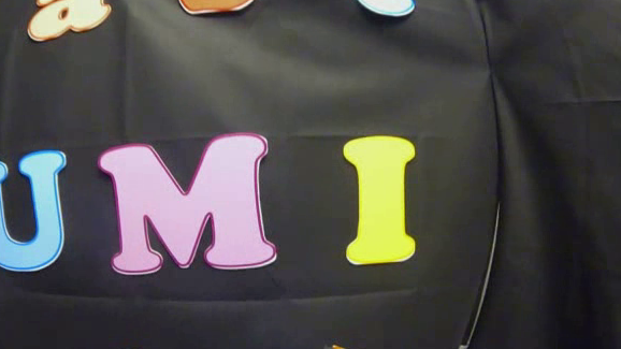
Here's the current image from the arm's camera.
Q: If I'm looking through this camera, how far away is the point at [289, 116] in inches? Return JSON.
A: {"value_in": 29}
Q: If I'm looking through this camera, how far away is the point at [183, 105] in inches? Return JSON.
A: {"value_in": 28}
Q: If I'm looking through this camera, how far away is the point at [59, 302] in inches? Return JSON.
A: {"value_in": 25}
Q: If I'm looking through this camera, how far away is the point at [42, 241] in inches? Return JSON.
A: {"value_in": 25}
